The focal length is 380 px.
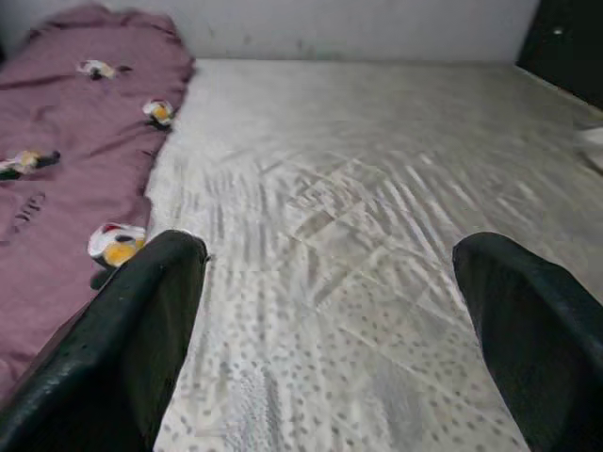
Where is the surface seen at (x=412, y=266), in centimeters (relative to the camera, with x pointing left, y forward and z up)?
(-16.5, 58.4, -6.4)

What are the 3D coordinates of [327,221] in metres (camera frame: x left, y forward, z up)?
(-0.042, 0.659, 0.002)

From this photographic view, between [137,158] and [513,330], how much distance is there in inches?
30.41

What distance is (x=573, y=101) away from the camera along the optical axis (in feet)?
4.00

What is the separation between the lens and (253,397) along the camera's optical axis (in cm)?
41.6

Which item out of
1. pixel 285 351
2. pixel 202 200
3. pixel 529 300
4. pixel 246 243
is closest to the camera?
pixel 529 300

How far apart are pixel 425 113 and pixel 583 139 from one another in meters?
0.37

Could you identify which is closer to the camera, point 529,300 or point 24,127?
point 529,300

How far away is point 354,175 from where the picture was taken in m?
0.78

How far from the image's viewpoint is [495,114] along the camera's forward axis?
43.04 inches

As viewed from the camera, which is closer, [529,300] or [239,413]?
[529,300]

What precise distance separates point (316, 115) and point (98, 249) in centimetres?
64.4

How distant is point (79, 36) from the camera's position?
112.9 centimetres

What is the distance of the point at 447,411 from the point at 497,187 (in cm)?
51.7

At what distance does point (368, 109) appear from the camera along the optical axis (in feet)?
3.47

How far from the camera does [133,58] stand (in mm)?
1112

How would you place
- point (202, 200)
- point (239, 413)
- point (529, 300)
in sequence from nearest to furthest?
point (529, 300) < point (239, 413) < point (202, 200)

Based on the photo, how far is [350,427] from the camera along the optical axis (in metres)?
0.40

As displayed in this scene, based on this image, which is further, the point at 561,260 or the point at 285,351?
the point at 561,260

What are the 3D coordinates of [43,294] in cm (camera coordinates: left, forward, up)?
(32.5, 48.5, -8.9)

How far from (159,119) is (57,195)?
1.076ft

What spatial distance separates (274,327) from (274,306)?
32mm

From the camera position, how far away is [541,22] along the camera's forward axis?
4.453 feet
